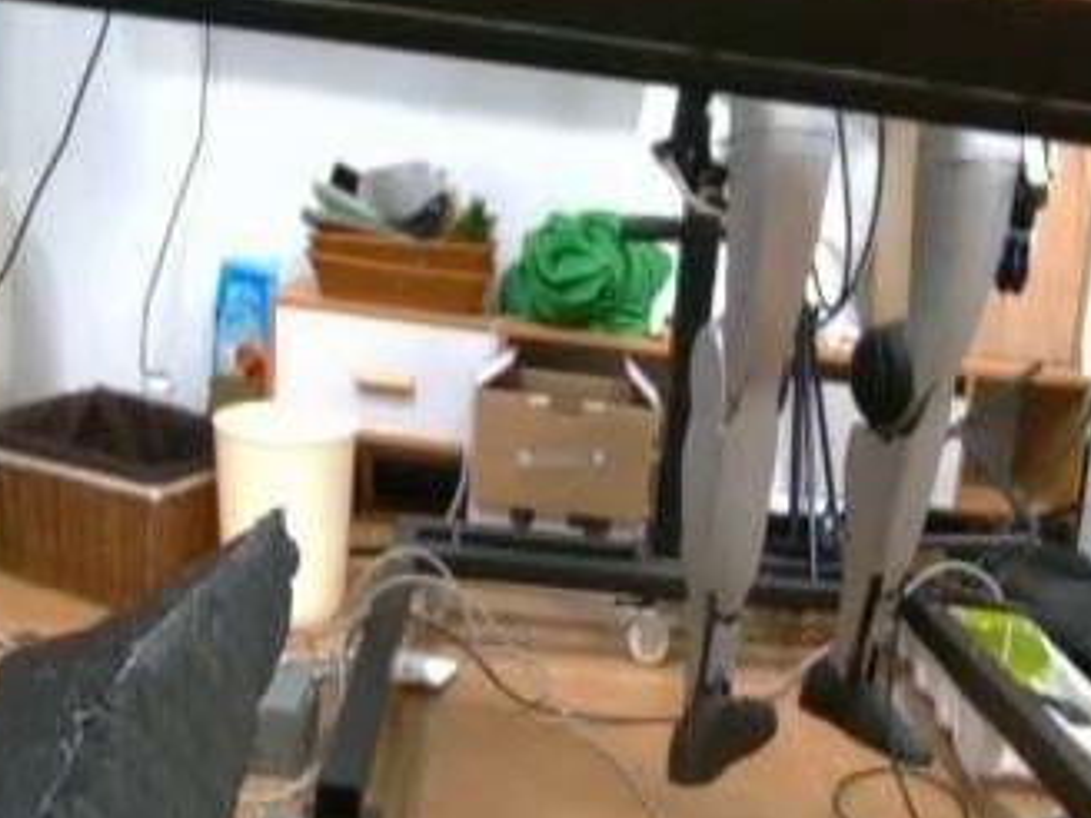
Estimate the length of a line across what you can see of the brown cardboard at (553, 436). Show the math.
Real span: about 36.7 cm
Edges: (472, 429), (655, 445)
Span in pixels = sqrt((655 - 472)^2 + (445 - 429)^2) = 184 px
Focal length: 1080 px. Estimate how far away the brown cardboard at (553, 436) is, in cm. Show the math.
Depth = focal length * real span / span in pixels = 1080 * 36.7 / 184 = 215.4 cm
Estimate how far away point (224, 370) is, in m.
2.419
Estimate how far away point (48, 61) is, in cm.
246.2
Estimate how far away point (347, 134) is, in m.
2.540
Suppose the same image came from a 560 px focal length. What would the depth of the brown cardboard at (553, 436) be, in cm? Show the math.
Depth = focal length * real span / span in pixels = 560 * 36.7 / 184 = 111.7 cm
